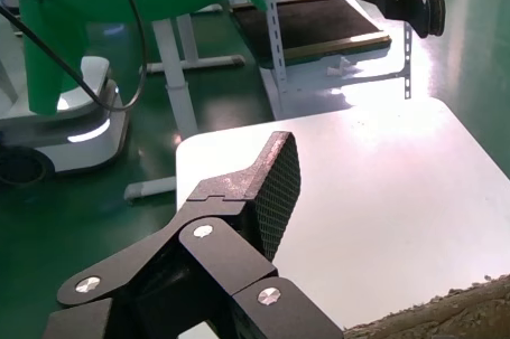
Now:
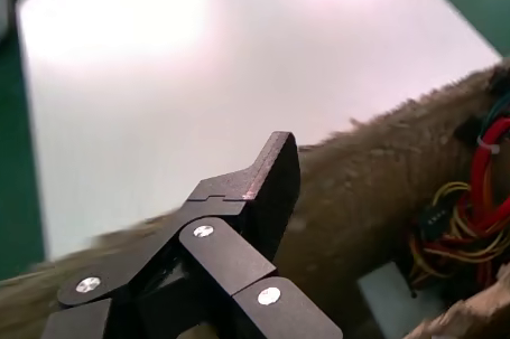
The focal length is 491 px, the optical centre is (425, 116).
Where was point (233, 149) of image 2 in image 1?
[337, 288]
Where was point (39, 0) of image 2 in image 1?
[190, 144]
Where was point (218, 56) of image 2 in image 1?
[327, 207]
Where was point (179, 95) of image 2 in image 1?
[295, 236]
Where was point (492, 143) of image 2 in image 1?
out of view
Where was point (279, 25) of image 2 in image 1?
[378, 187]
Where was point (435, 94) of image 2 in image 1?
out of view
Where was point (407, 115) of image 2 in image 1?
out of view
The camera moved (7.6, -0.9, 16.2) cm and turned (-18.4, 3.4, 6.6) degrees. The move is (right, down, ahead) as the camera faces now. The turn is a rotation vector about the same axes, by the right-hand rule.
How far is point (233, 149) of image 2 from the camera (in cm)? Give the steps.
Same point in image 1: (337, 288)
Lens distortion: small
With the camera's turn undone = (337, 288) rotated by (18.4, -3.4, -6.6) degrees = (323, 135)
Parallax in x = 323 - 233 = 90 px
Pixels from centre = 323 - 425 = -102 px
Depth = (focal length × move right - pixels from centre × move ahead) / parallax = (491 × 7.6 - (-102) × 16.2) / 90 = (3731.6 - (-1652.4)) / 90 = 5384 / 90 = 59.8 cm
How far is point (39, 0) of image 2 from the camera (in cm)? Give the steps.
Same point in image 1: (190, 144)
Lens distortion: too large to triangulate
Depth ≈ 78.6 cm
